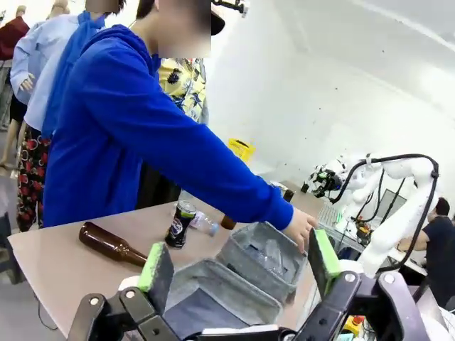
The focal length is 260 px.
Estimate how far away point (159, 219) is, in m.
0.803
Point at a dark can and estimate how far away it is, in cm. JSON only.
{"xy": [185, 212], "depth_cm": 66.9}
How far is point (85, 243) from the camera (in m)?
0.517
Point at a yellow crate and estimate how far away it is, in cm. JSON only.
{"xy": [247, 152], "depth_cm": 257.7}
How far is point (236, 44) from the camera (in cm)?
227.7
